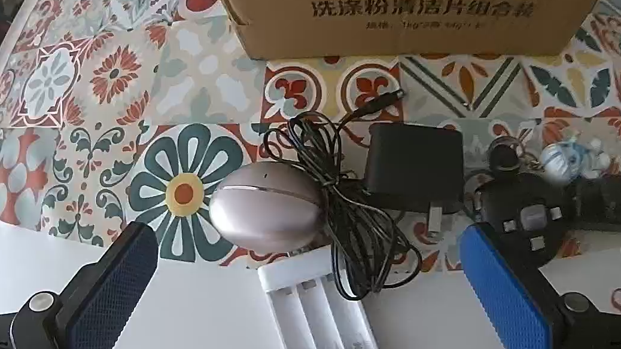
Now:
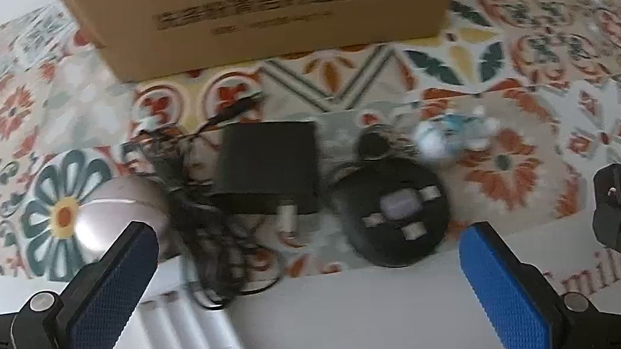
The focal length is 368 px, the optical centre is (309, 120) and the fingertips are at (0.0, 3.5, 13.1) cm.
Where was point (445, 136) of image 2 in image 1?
[569, 162]
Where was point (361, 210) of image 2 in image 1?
[499, 218]
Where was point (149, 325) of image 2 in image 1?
[281, 310]
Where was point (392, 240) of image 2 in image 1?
[519, 248]
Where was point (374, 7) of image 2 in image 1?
[518, 26]
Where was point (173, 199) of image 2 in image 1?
[326, 193]
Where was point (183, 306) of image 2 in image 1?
[320, 295]
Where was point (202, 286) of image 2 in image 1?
[346, 277]
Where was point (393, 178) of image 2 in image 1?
[528, 193]
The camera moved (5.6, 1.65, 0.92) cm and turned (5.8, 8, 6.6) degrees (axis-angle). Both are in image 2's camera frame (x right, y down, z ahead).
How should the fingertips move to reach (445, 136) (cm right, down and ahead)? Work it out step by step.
Match in image 1: (569, 162)
Lens distortion: too large to triangulate
Depth ≈ 17.7 cm
Right of the camera ≈ 6.9 cm
Down from the camera ≈ 0.8 cm
Offset = (right, down, depth) - fingertips = (6.9, 0.8, 17.7) - (0.0, 3.5, 13.1) = (6.9, -2.7, 4.6) cm
Is that point where the fingertips would close? no
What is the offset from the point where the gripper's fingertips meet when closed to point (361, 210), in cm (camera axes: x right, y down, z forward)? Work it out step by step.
Match in image 1: (499, 218)
Lens distortion: too large to triangulate
Depth ≈ 16.2 cm
Right of the camera = (x - centre x) × depth / focal length = (361 - 309) × 16.2 / 368 = 2.3 cm
Down from the camera = (y - centre y) × depth / focal length = (210 - 120) × 16.2 / 368 = 4.0 cm
Offset = (right, down, depth) - fingertips = (2.3, 4.0, 16.2) - (0.0, 3.5, 13.1) = (2.3, 0.5, 3.1) cm
Is that point where the fingertips would close? no
